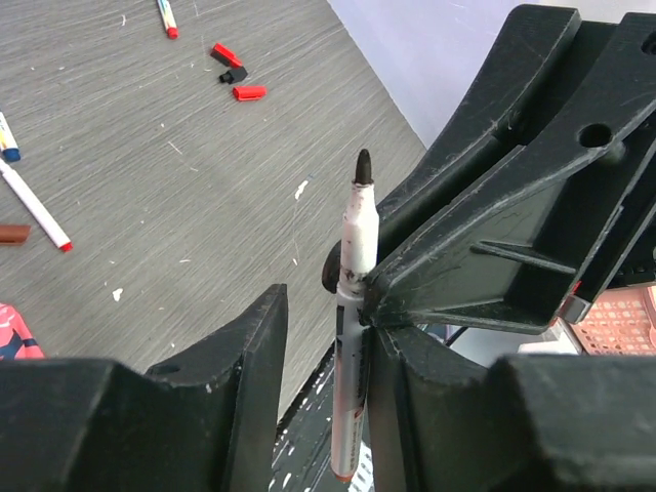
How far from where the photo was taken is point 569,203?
12.8 cm

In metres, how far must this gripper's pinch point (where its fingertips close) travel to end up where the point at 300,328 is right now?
0.295

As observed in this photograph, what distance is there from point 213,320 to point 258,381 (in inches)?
12.18

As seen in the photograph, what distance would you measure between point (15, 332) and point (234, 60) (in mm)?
345

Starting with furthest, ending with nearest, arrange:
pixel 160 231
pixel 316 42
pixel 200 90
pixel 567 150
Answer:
pixel 316 42 → pixel 200 90 → pixel 160 231 → pixel 567 150

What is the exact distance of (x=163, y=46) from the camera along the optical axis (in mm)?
415

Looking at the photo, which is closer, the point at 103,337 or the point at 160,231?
the point at 103,337

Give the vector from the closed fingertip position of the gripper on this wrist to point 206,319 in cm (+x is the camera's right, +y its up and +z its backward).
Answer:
(-11.1, -5.0, -22.3)

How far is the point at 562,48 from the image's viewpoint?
0.130 metres

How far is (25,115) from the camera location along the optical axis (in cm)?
32.0

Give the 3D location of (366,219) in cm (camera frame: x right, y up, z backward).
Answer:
(0.8, 0.6, -8.7)

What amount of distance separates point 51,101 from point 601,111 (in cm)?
39.1

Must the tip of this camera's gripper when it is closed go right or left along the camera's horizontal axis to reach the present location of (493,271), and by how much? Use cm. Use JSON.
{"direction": "right", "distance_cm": 5.3}

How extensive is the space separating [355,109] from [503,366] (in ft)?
1.947

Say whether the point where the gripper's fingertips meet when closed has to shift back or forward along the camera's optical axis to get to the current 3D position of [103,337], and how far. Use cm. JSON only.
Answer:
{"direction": "forward", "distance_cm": 16.7}

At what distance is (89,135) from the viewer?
0.347m

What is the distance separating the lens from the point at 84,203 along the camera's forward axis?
33.1cm

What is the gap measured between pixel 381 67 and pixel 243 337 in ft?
2.183

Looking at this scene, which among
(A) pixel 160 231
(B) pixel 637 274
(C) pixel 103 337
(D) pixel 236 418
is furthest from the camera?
(A) pixel 160 231

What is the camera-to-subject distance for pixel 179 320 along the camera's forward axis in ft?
1.172

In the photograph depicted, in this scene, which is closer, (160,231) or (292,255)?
(160,231)

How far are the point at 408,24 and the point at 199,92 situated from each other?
0.379 meters

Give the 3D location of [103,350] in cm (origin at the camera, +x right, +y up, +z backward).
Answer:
(-17.8, -8.1, -31.4)

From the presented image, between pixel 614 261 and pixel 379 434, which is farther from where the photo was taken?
pixel 614 261

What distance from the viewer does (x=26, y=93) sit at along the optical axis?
32.4 cm

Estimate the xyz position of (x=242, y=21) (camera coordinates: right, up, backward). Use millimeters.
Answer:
(-106, 280, -492)

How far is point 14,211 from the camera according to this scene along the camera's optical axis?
300 mm
